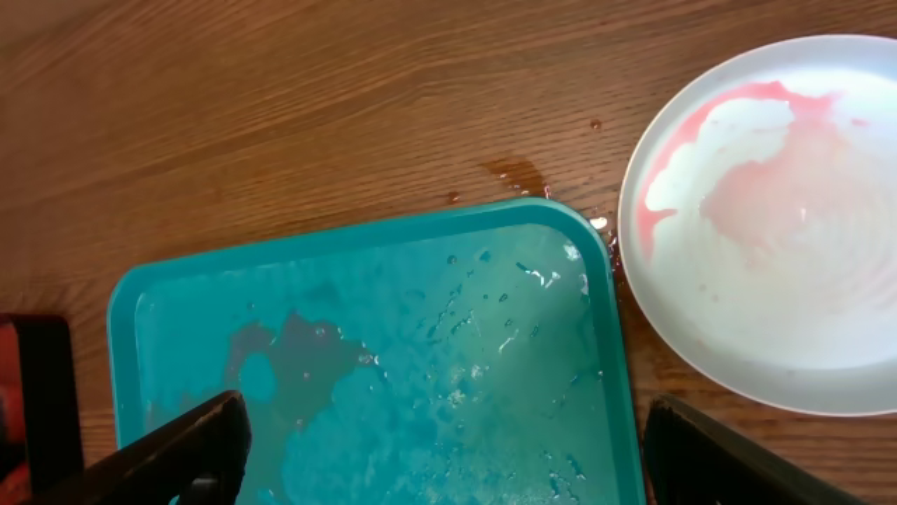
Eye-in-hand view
* **the top plate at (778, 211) side relative to gripper (left/right):** Right
* **axial distance tip to the top plate:** 162 mm
